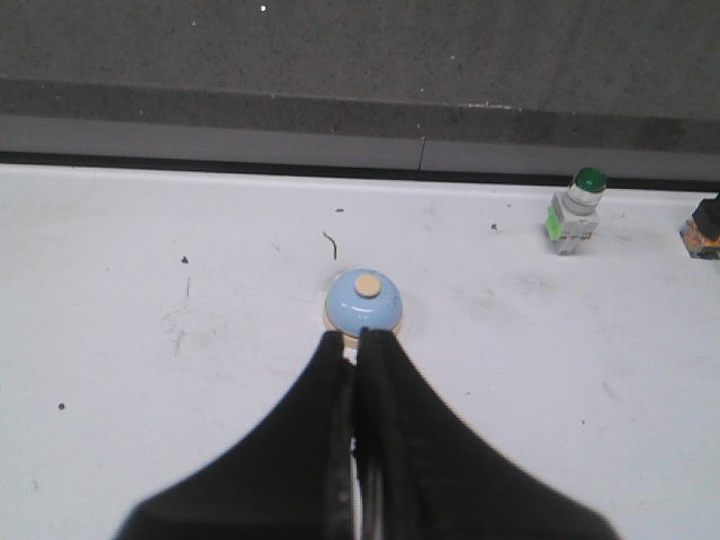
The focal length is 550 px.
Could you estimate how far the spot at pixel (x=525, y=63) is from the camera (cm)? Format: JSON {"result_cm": 53}
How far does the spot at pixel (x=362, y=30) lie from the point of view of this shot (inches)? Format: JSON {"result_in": 22}
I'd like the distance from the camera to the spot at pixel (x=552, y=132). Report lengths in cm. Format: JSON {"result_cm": 50}
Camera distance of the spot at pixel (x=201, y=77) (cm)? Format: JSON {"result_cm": 48}
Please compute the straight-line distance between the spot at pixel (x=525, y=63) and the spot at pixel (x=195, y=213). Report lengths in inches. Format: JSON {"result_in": 14}
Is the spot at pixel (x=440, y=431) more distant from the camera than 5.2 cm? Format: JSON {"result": true}
